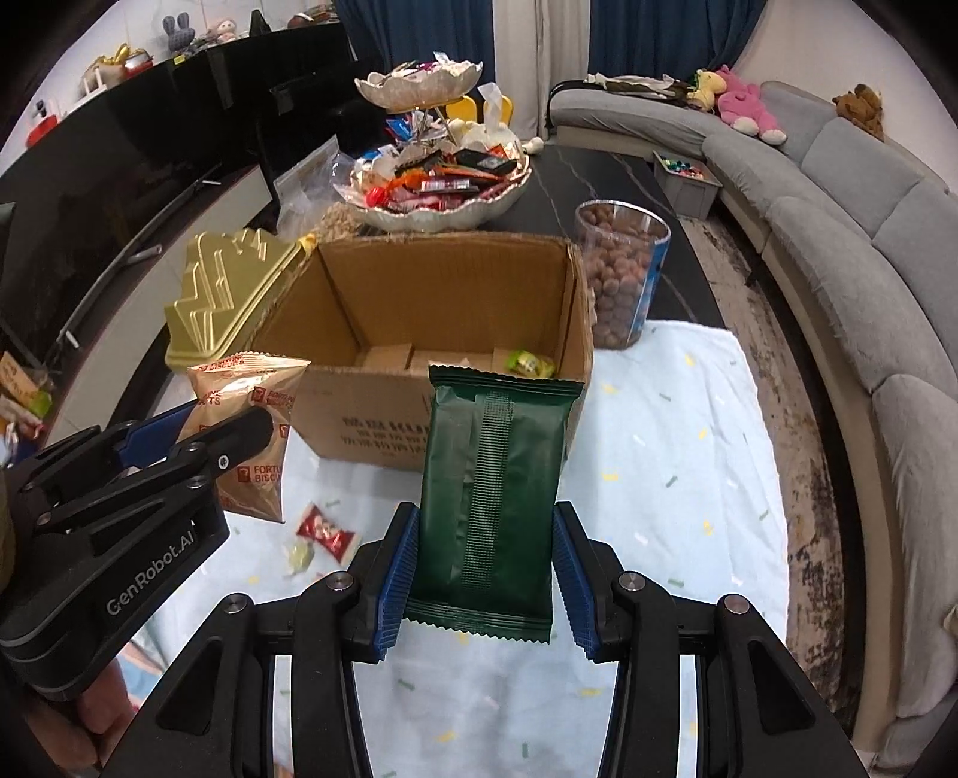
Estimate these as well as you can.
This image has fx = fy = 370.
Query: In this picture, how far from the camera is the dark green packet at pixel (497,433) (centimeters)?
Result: approximately 12.0 centimeters
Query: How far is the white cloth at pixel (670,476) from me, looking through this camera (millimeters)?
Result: approximately 314 millimeters
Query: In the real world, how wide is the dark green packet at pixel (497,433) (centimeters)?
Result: approximately 4.2 centimeters
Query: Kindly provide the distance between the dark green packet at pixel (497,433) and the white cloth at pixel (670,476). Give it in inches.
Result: approximately 10.4 inches
